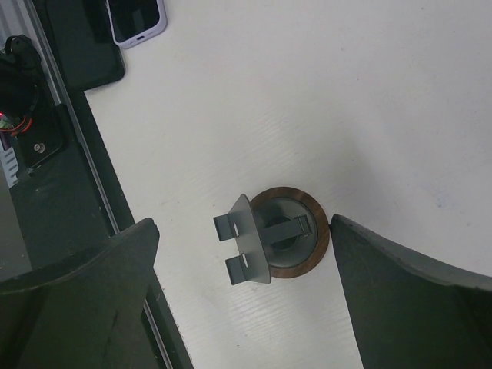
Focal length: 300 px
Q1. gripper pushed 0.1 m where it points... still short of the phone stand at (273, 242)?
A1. no

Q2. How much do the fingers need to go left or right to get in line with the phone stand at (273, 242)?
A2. 2.6 cm to the right

